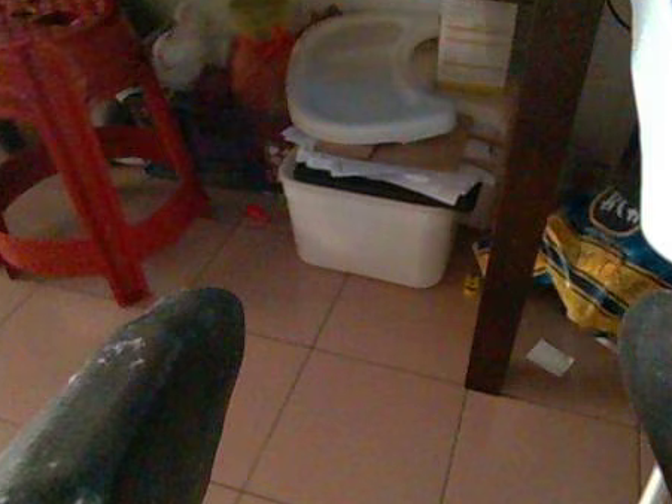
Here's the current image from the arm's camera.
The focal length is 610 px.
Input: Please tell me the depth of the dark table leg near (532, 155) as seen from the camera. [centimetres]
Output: 66.1 cm
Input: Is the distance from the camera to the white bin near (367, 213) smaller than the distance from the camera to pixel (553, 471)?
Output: no
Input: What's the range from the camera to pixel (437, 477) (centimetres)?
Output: 85.1 cm
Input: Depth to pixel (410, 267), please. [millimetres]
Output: 1093 mm
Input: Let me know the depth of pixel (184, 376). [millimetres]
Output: 76 mm
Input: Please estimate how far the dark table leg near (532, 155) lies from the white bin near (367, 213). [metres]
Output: 0.411 m
